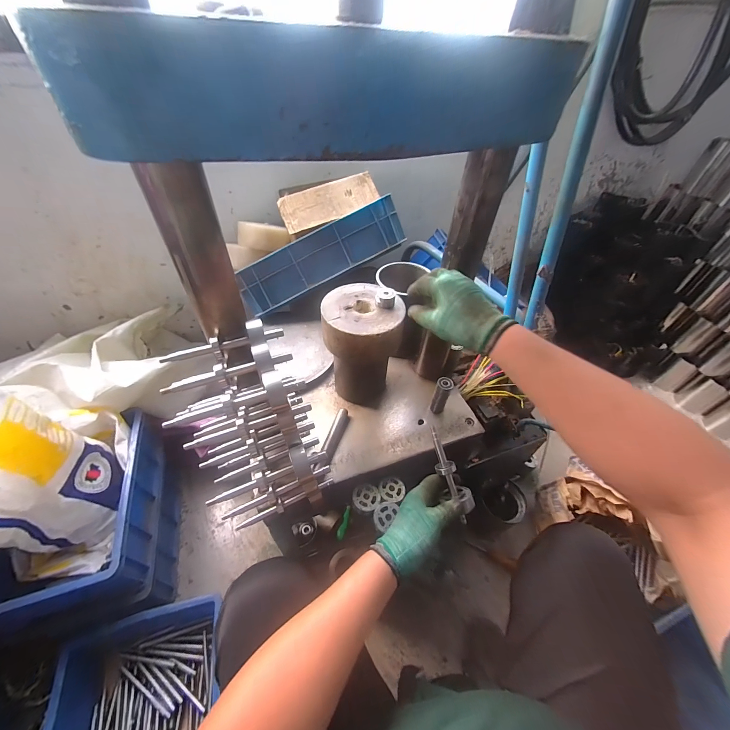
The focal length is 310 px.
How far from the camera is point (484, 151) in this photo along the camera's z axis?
41.0 centimetres

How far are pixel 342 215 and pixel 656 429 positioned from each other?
0.705 m

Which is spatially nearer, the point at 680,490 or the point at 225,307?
the point at 680,490

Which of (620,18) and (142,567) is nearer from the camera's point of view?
(620,18)

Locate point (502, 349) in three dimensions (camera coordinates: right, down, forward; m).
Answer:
(0.171, -0.020, 0.389)

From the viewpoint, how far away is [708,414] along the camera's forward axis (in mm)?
1240

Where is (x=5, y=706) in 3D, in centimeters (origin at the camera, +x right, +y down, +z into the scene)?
(-69.0, 65.6, 59.8)

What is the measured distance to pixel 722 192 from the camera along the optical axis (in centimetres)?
110.8

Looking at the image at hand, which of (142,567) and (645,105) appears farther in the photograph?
(645,105)

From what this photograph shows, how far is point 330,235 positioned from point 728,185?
1442 mm

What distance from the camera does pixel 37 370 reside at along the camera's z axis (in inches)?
29.44

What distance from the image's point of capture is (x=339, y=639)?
0.345 m

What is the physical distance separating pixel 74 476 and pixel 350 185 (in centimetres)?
90.0

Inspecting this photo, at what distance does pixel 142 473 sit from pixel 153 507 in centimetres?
9.7

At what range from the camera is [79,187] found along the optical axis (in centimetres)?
75.4

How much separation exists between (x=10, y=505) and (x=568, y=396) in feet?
3.039

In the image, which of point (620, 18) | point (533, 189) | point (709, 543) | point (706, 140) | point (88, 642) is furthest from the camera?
point (706, 140)

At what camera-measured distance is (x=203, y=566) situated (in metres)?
0.838

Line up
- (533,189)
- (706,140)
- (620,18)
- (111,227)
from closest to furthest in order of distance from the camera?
1. (620,18)
2. (533,189)
3. (111,227)
4. (706,140)

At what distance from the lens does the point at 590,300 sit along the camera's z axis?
1.356 metres

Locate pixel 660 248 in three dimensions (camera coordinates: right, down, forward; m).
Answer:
(1.115, -0.441, 1.176)

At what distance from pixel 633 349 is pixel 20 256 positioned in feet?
6.857

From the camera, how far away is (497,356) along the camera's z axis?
0.397m
